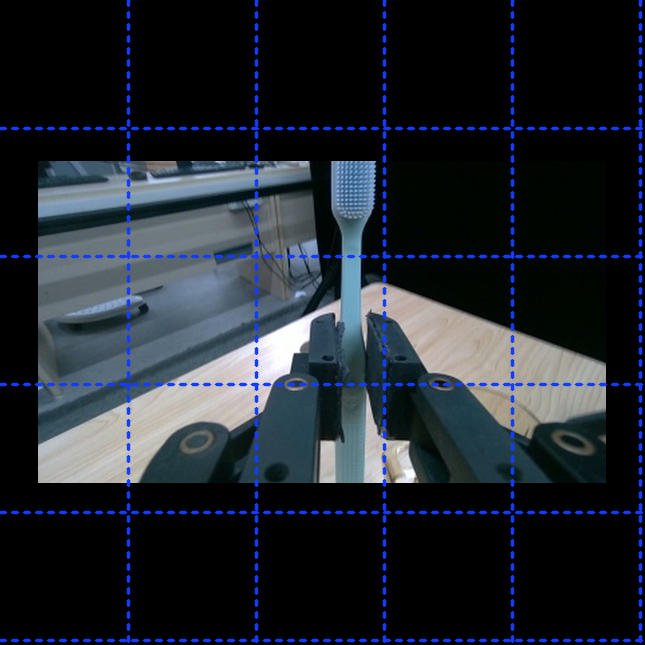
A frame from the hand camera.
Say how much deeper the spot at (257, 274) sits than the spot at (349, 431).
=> 72.4 in
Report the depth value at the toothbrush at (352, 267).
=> 4.1 in
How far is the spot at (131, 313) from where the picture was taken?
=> 68.8 in
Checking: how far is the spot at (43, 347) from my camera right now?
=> 52.5 in
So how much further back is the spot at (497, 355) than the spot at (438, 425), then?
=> 13.7 in
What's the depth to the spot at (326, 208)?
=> 52.9 in
